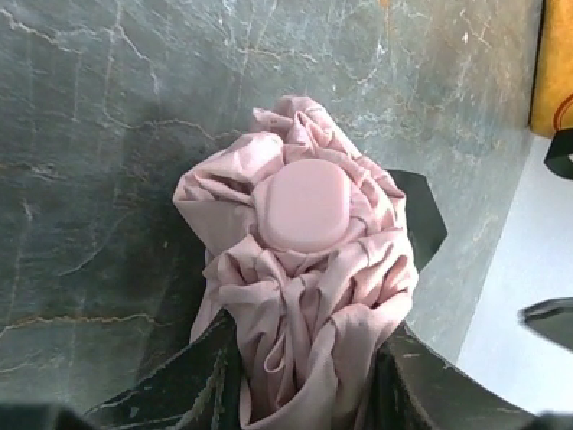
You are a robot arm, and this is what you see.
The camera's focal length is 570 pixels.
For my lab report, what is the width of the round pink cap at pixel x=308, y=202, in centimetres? about 1.5 cm
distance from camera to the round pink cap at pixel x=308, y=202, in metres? about 0.103 m
